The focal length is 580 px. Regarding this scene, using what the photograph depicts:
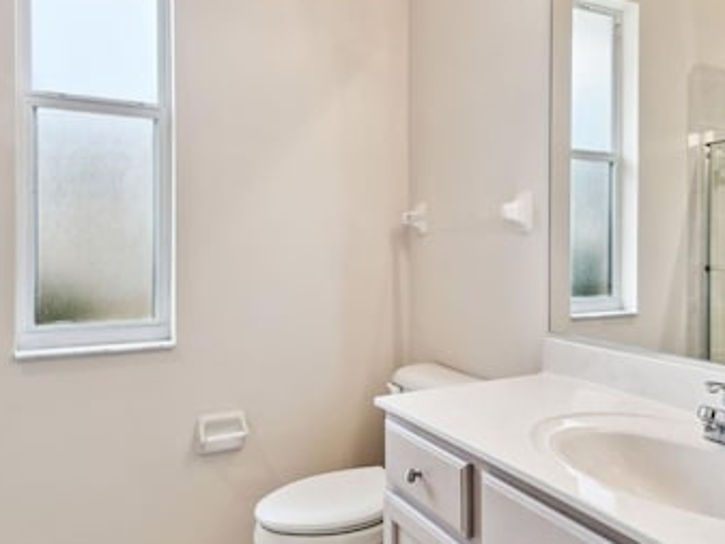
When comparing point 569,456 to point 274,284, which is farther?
point 274,284

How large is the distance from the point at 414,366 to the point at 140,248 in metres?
1.07

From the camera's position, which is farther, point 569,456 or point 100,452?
point 100,452

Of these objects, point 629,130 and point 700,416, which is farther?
point 629,130

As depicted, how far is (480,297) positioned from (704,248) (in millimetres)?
798

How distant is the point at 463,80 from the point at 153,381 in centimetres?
148

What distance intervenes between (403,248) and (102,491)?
1.36 m

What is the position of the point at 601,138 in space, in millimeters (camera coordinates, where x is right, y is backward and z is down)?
(655, -1535, -364)

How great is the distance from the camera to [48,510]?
6.25 feet

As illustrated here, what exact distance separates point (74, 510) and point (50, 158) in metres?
1.13

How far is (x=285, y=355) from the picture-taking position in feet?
7.21

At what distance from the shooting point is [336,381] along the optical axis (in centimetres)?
228

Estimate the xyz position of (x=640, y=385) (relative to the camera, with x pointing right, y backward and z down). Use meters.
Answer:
(0.68, -1.38, 0.28)

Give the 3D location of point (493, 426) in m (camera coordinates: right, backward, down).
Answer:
(0.28, -1.19, 0.32)

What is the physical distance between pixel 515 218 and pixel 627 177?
38 centimetres

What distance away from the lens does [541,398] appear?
1.40m

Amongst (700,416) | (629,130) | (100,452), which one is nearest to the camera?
(700,416)

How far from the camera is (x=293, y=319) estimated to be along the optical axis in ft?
7.24

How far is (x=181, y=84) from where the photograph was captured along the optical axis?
2003 mm

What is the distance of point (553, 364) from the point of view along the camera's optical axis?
5.43 ft

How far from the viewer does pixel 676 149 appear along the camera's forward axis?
4.38ft

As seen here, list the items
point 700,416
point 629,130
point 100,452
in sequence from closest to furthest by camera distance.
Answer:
1. point 700,416
2. point 629,130
3. point 100,452

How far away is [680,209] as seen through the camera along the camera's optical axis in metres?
1.33
